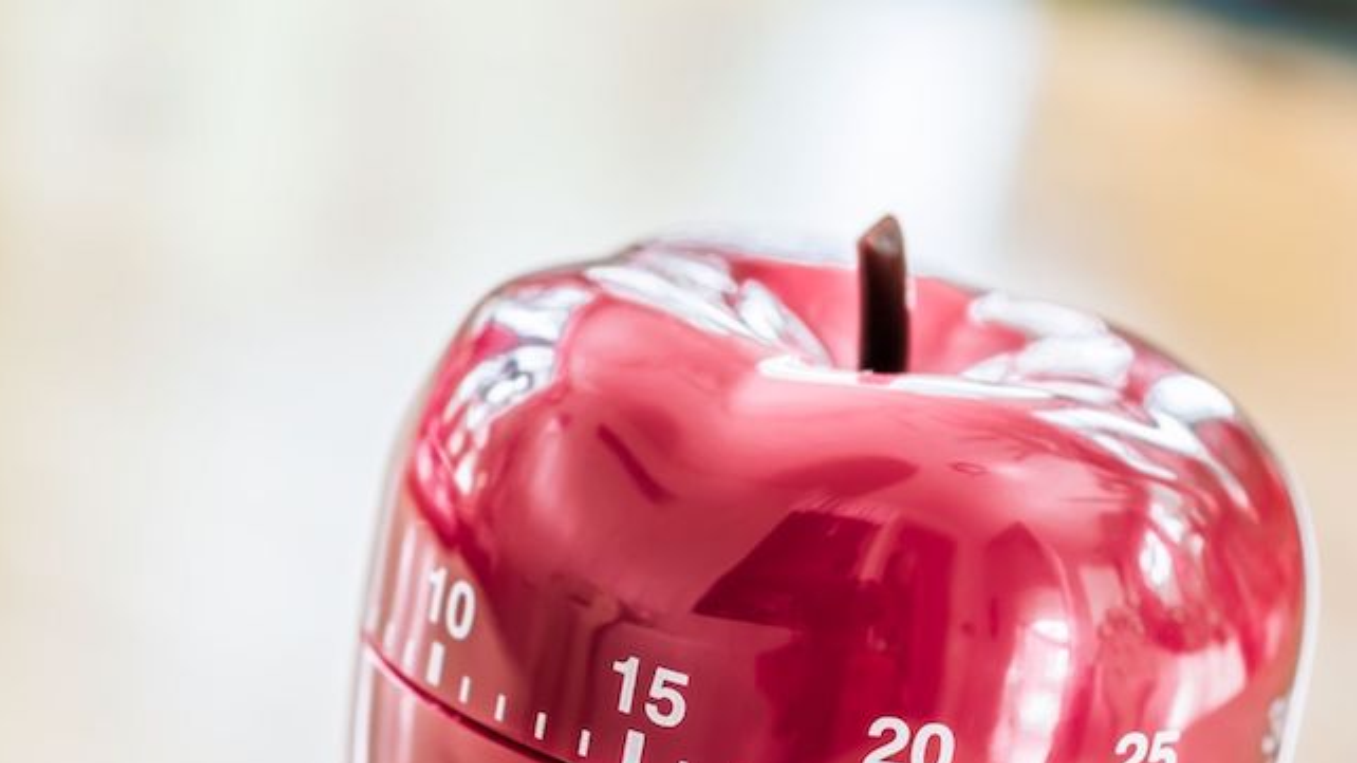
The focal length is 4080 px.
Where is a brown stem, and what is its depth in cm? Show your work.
Position in the image: (884, 296)
Endpoints: (882, 218), (886, 370)
Span in the image = √((886 − 882)² + (370 − 218)²) = 152 px
Physical span ≈ 1.1 cm
Distance = focal length × physical span ÷ span in the image = 4080 × 1.1 ÷ 152 = 29.5 cm
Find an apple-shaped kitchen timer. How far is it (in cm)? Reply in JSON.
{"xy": [804, 757], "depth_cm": 26.1}
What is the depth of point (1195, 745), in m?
0.275
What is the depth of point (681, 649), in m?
0.260
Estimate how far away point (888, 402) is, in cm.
27.0
